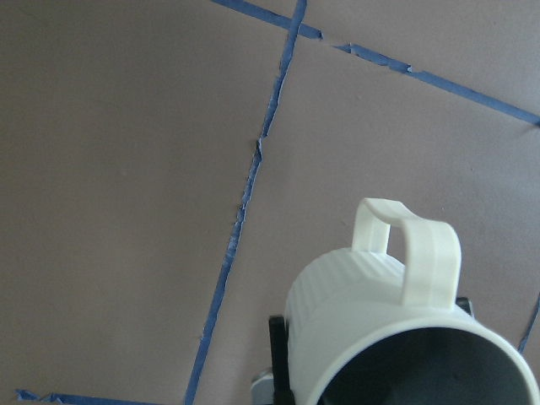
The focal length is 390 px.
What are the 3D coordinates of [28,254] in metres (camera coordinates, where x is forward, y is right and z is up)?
(0.343, -0.212, -0.043)

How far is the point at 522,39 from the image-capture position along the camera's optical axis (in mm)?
411

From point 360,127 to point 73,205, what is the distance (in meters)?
0.28

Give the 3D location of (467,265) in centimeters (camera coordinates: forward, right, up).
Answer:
(45.1, 22.7, -7.0)

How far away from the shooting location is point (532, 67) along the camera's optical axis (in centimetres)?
42.1

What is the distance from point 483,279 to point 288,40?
0.35 m

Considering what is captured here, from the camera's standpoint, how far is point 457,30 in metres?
0.39

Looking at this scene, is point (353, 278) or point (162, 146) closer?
point (353, 278)

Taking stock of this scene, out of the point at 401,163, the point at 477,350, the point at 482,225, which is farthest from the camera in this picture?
the point at 482,225

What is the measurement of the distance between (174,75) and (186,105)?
27 mm

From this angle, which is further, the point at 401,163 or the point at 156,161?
the point at 401,163

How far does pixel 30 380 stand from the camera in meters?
0.36

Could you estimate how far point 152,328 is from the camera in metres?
0.38

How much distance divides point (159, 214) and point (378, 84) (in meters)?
0.24

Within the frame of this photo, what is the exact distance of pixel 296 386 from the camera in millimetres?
156

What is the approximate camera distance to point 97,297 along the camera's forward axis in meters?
0.36

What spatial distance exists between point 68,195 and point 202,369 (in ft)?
0.70

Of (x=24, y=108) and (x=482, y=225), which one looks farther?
(x=482, y=225)

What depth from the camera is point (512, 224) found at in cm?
45.4

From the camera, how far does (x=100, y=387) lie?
382 millimetres

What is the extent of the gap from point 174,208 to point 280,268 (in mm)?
122

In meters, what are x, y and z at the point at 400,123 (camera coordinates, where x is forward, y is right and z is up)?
(0.399, 0.132, 0.082)

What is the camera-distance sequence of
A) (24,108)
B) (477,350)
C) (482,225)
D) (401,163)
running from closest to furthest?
(477,350), (24,108), (401,163), (482,225)
